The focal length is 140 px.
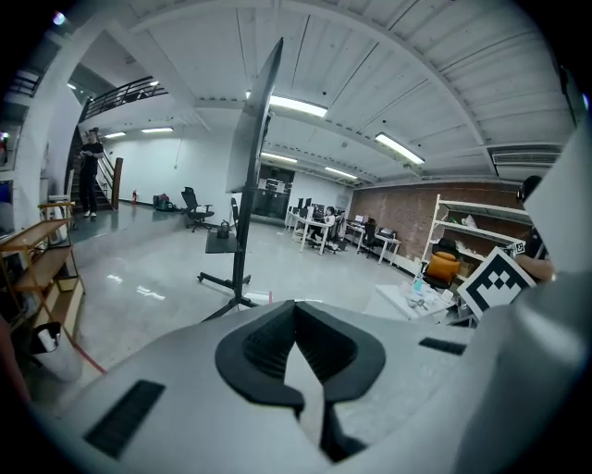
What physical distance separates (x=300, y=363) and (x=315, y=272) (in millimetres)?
1620

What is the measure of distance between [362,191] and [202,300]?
6873mm

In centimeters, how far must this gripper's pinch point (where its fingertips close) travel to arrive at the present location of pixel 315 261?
281.4

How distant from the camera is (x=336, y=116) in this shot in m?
2.120

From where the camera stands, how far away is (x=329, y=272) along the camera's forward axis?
2419 millimetres

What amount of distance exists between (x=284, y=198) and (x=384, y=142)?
184.72 inches

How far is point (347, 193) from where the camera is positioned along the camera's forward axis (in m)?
6.215

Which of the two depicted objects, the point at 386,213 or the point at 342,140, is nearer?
the point at 342,140

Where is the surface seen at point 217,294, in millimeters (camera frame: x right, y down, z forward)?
(-759, 595, 1228)

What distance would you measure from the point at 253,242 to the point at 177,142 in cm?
378.8

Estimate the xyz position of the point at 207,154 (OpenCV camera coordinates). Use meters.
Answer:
(-2.381, -2.244, 3.170)

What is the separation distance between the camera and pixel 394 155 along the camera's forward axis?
2.738 metres

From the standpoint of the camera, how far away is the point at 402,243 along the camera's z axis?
3.560 metres

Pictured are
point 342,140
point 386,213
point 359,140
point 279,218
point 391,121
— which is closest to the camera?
point 391,121

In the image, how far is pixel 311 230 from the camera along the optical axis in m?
3.774

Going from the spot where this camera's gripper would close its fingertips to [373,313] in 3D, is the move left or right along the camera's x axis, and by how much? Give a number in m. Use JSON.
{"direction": "right", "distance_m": 0.747}

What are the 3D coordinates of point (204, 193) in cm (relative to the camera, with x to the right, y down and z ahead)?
(-245.4, -114.1, 338.2)

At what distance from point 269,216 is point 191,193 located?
362.0cm

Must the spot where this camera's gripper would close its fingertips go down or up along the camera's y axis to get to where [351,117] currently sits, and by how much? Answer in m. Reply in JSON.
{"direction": "up", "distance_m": 2.252}

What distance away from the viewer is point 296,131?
3.084 meters

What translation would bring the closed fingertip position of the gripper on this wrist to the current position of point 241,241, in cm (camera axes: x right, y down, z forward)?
(-39.9, -0.9, 89.8)

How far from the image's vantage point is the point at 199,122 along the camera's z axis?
276.3 cm

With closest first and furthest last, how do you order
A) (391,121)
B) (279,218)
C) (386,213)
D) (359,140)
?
1. (391,121)
2. (359,140)
3. (386,213)
4. (279,218)

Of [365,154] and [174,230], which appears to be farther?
[365,154]

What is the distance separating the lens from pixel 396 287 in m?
1.209

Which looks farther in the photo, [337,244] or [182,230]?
[337,244]

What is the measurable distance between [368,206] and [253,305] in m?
5.782
